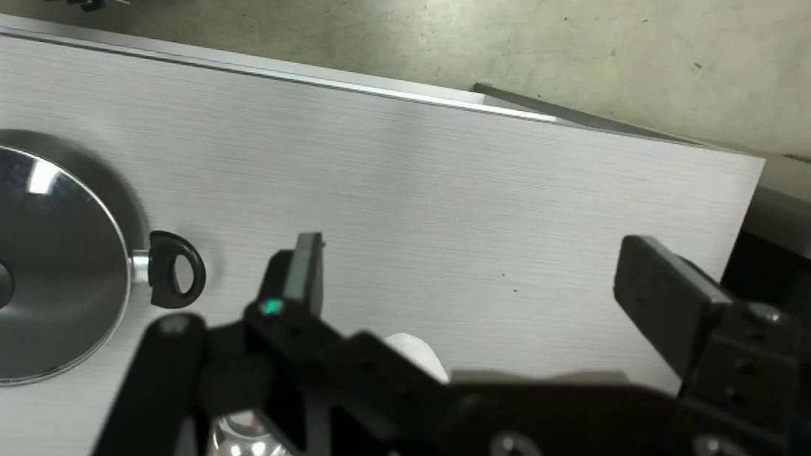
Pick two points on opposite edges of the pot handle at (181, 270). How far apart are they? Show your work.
Real span ≈ 5.5 cm
Edges: (148, 268), (205, 272)
Span in the image = √((205 - 148)² + (272 - 268)²) = 57 px
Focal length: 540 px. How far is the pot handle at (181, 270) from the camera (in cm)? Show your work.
Distance from the camera = focal length · real span / span in the image = 540 · 5.5 / 57 = 52.1 cm
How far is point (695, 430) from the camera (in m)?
0.075
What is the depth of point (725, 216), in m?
0.738
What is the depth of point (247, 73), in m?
0.596
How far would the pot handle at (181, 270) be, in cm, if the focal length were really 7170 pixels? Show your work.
Distance from the camera = focal length · real span / span in the image = 7170 · 5.5 / 57 = 691.8 cm
